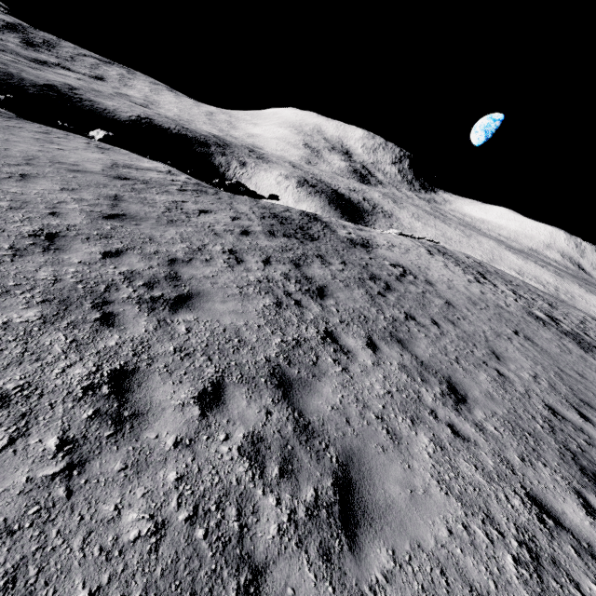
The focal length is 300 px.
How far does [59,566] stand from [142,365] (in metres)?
2.06

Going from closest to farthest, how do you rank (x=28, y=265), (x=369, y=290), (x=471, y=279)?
(x=28, y=265) → (x=369, y=290) → (x=471, y=279)

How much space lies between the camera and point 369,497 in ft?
10.9

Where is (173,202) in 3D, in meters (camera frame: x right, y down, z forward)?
(-4.59, -3.53, 11.01)

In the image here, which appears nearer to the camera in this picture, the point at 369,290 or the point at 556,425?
the point at 556,425

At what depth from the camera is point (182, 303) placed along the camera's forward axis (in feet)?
18.0

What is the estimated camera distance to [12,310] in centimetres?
380

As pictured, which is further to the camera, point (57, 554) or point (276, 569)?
point (276, 569)

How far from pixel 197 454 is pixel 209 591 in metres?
1.08

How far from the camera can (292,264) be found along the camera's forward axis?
9711 millimetres

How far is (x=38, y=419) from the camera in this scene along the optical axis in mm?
2713

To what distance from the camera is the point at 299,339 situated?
19.4 feet

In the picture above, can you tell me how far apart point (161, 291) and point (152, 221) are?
4009 mm

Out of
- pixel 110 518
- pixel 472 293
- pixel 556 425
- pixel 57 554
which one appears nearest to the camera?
pixel 57 554

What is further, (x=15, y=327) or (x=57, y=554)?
(x=15, y=327)

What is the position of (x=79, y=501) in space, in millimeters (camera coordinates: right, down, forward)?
(-1682, 1567, 2295)

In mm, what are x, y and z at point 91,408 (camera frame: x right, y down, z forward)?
(-2073, 1109, 2994)

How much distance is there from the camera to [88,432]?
2.77 m

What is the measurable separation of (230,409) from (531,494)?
450 cm

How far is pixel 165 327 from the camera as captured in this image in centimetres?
463

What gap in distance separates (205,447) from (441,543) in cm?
269

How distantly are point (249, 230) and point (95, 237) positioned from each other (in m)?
5.68

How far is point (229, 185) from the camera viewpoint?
21656 mm
